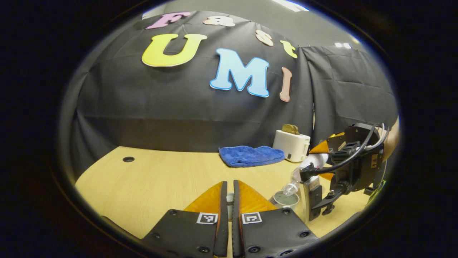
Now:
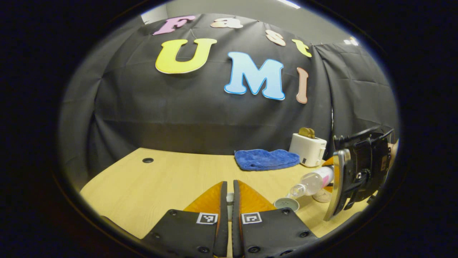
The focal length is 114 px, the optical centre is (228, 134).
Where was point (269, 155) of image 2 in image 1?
[254, 151]
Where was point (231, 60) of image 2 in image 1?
[219, 56]
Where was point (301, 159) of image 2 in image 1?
[286, 154]
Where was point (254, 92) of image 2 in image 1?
[240, 88]
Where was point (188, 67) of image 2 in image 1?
[174, 61]
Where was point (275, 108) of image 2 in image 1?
[259, 104]
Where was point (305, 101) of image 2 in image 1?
[287, 99]
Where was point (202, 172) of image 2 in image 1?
[188, 170]
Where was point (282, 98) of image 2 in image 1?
[267, 95]
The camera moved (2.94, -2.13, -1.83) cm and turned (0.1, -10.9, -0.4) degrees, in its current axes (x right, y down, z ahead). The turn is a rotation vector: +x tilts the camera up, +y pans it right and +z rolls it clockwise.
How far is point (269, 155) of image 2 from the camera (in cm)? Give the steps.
Same point in image 1: (254, 151)
Lens distortion: small
Corrected for the turn = (254, 151) rotated by (-0.1, 10.9, 0.4) degrees = (278, 153)
Disparity in x = 278 − 269 = 9 px, too small to triangulate
Depth ≈ 60.1 cm
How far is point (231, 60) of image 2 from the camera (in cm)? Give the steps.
Same point in image 1: (219, 56)
Lens distortion: too large to triangulate
Depth ≈ 53.5 cm
